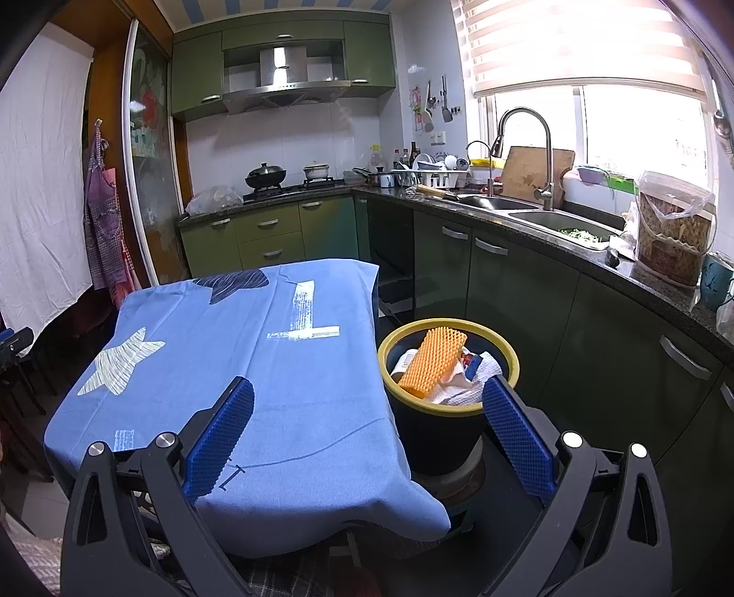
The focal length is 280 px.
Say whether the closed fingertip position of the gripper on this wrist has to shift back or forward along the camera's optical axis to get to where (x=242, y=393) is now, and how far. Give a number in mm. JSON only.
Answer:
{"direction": "back", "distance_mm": 27}

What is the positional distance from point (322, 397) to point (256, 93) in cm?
206.7

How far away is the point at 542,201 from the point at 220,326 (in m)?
1.23

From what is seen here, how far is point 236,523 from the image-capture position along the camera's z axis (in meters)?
0.18

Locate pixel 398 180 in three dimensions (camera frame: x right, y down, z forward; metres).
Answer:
(0.224, -0.796, 1.711)

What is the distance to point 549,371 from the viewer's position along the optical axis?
2.006ft

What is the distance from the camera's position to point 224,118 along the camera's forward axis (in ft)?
5.80

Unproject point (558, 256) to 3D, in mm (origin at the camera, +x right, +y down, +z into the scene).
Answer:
(439, -107, 525)

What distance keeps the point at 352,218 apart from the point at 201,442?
2.00 metres

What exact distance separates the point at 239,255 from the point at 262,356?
5.408ft

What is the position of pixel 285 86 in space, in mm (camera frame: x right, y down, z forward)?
(-555, -1514, 1492)

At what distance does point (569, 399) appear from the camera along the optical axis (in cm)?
54.5

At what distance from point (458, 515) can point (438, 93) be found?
216.9cm

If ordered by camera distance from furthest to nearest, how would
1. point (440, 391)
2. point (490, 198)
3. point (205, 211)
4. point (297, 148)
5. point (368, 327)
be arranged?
point (297, 148), point (205, 211), point (490, 198), point (368, 327), point (440, 391)

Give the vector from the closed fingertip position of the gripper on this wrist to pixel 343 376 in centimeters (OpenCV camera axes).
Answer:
(-2.8, 5.6, 21.9)

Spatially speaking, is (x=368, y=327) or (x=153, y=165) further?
(x=153, y=165)

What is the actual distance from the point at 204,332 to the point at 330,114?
2.31 m

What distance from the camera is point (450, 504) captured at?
48.8 centimetres

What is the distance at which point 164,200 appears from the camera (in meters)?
1.40

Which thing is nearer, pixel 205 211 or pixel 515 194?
pixel 515 194

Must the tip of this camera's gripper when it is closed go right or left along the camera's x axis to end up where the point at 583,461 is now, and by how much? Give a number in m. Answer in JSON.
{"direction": "right", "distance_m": 0.060}

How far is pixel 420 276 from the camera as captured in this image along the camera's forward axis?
1247 mm

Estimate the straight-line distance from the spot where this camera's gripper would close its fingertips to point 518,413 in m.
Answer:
0.07

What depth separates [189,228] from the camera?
1.62 metres

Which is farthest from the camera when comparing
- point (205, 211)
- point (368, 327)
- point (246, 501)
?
point (205, 211)

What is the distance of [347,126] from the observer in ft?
7.03

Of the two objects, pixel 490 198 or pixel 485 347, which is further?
pixel 490 198
